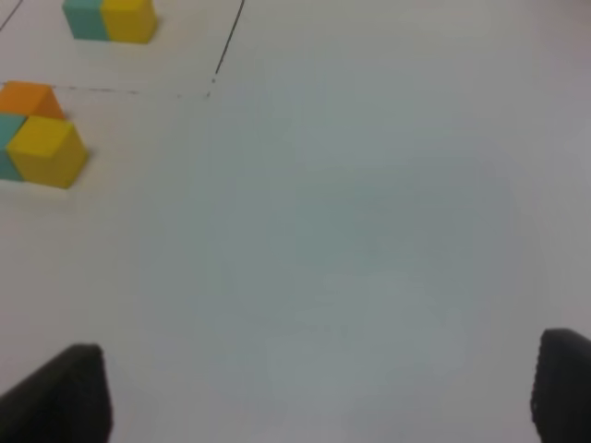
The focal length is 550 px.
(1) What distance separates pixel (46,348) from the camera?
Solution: roughly 35.5 cm
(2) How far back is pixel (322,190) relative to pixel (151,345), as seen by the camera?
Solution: roughly 8.1 cm
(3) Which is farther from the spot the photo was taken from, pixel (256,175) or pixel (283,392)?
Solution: pixel (256,175)
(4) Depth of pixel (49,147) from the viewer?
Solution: roughly 41.5 cm
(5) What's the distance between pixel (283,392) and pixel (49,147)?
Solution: roughly 24.9 cm
